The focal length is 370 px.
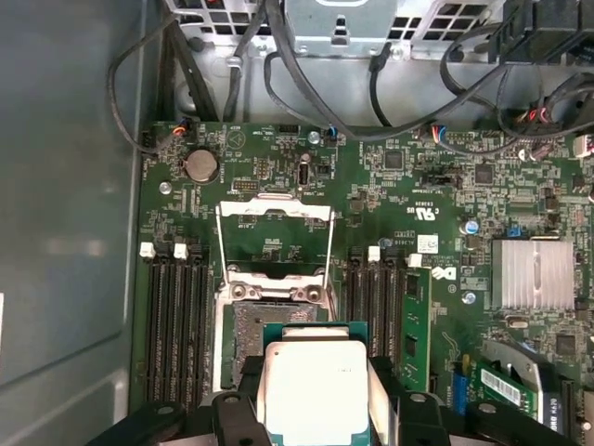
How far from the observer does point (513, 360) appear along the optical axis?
178 mm

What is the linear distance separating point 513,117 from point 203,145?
0.205 metres

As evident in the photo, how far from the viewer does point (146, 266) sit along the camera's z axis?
0.763 ft

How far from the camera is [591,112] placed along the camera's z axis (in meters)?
0.228

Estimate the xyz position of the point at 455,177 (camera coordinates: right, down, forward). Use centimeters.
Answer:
(10.3, -3.1, 23.5)

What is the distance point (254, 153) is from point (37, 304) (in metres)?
0.143

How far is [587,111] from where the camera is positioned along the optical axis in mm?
230

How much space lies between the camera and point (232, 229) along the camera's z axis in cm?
23.5

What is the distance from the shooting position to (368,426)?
0.154 metres

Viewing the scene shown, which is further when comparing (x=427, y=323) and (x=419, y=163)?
(x=419, y=163)

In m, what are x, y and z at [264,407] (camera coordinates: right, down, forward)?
(-0.012, 0.073, 0.149)

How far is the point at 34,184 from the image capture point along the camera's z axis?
0.147 m

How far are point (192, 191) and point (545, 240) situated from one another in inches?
8.76

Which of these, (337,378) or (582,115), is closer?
(337,378)

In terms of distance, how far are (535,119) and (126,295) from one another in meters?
0.276

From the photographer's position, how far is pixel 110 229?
208 mm

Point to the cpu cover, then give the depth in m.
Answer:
[276, 206], 0.231 m

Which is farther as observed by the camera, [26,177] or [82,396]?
[82,396]
